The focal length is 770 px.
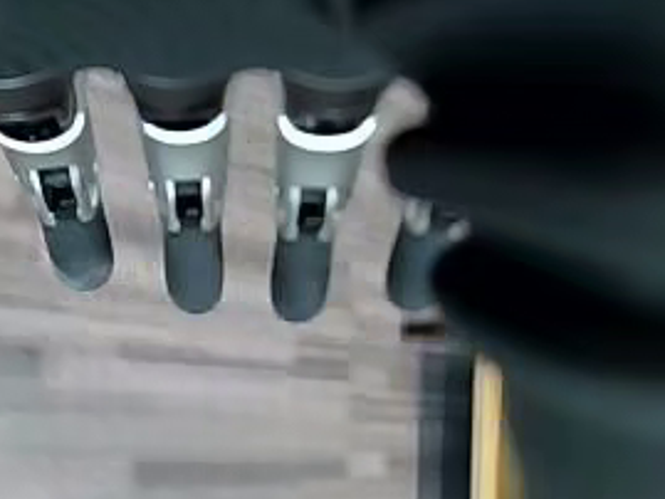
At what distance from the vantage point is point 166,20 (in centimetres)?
8.1

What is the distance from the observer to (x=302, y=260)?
0.521 feet

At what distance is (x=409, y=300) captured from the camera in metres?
0.137

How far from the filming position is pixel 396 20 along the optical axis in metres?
0.065

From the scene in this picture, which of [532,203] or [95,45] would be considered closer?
[532,203]

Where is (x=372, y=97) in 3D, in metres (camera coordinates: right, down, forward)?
(0.005, -0.018, 0.105)

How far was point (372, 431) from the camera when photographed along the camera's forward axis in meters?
0.898

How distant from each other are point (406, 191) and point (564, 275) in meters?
0.018

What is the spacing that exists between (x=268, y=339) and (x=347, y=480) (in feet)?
0.651

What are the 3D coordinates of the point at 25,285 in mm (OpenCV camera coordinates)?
(-253, 30, 635)

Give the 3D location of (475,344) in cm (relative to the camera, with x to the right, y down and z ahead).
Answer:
(1.5, 1.0, 7.9)

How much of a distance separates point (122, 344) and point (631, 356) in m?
0.662

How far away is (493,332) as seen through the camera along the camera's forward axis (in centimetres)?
7.4

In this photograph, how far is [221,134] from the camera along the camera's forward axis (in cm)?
14.8

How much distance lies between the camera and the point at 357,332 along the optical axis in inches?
35.45

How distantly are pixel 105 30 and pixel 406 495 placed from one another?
91.5 cm

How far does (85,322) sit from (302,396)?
264 mm

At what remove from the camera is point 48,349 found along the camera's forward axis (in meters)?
0.637

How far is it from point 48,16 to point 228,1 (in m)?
0.019
